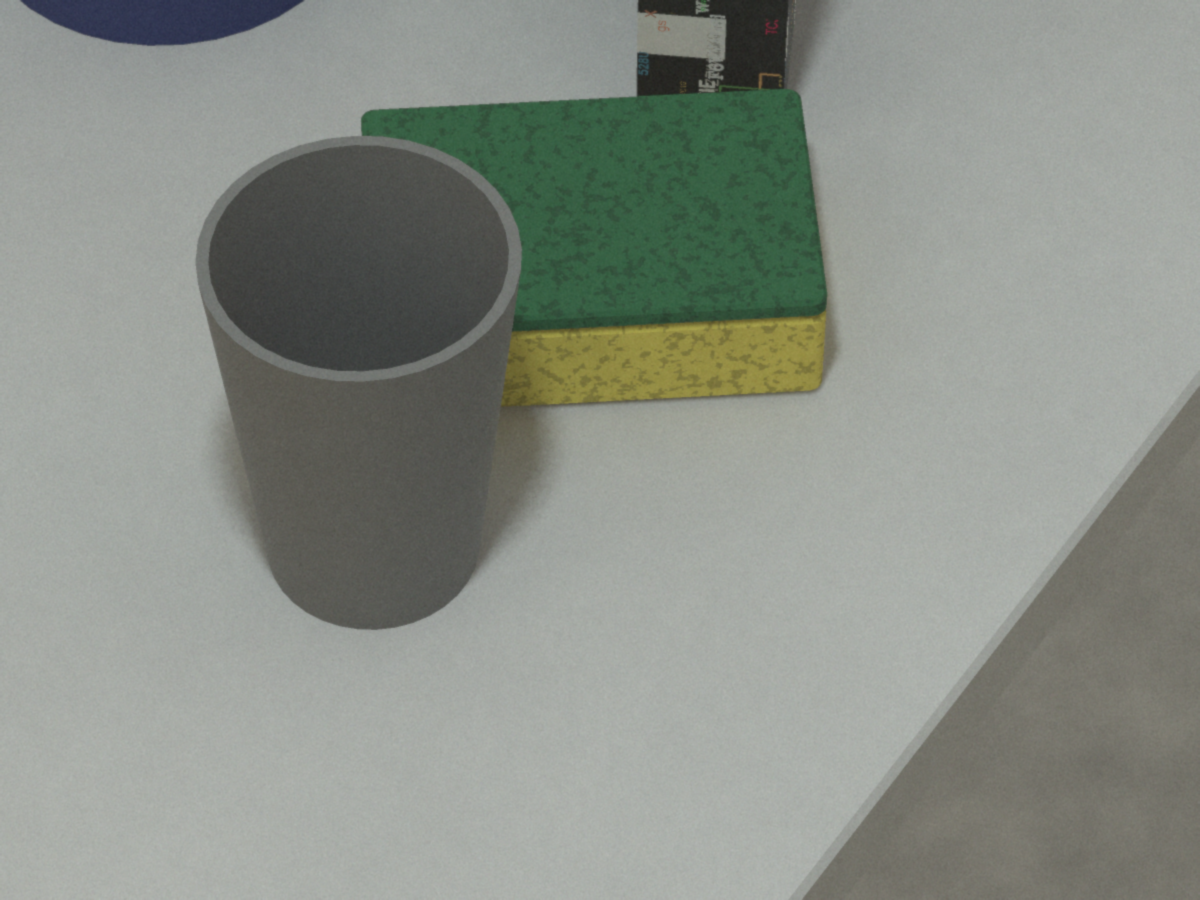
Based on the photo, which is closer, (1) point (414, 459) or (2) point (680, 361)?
(1) point (414, 459)

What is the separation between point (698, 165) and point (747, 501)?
9.0 cm

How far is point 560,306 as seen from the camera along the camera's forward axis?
1.238 meters

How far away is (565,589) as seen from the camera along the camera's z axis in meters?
1.228

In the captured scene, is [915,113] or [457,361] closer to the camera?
[457,361]

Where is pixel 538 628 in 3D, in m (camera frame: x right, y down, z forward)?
(-0.015, 0.044, 1.220)

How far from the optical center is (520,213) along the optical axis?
1258 mm

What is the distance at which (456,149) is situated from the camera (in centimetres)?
127.1

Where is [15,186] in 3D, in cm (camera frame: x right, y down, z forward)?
(-15.5, -7.0, 131.1)

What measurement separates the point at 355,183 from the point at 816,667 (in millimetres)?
165

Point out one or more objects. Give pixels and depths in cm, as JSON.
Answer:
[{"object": "sponge", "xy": [648, 240], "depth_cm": 125.2}]

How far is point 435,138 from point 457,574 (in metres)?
0.125

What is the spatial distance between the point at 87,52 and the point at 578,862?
0.297 meters

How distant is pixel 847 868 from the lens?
1194mm

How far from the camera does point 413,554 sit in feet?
3.918

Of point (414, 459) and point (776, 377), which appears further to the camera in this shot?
point (776, 377)

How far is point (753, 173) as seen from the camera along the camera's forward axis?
126.7 centimetres

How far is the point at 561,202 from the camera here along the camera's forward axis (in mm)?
1260
